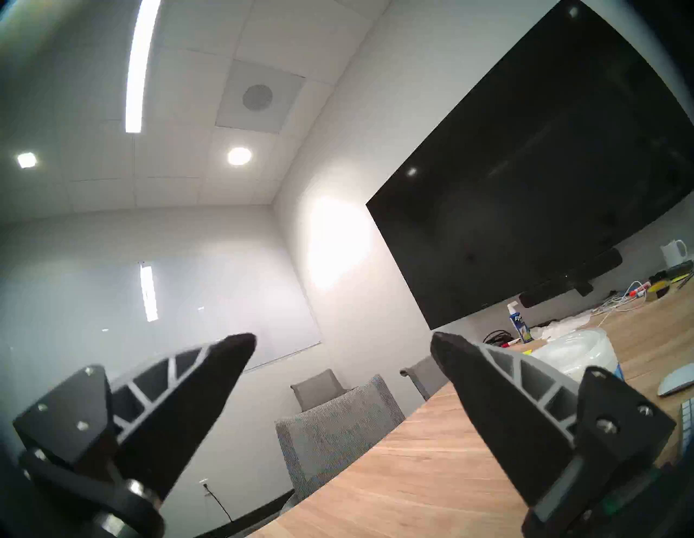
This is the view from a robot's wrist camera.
Input: How far off is pixel column 275, row 147 from whoever took this picture in m?
Output: 2.48 m
Input: Report the point-to-point distance between pixel column 522, row 288 and pixel column 104, row 258. Use m.
Output: 3.09 m
Input: Report the depth value at pixel column 495, row 383. Use m.
Output: 0.07 m
Input: Pixel column 522, row 288 or pixel column 136, row 131: which one is farther away from the camera?
Output: pixel column 136, row 131
Input: Which is at a greater distance from the camera, pixel column 510, row 236 or pixel column 311, row 107?
Output: pixel column 311, row 107
Input: From this vantage point, how far off is pixel column 104, row 258 in m?
Output: 2.03 m
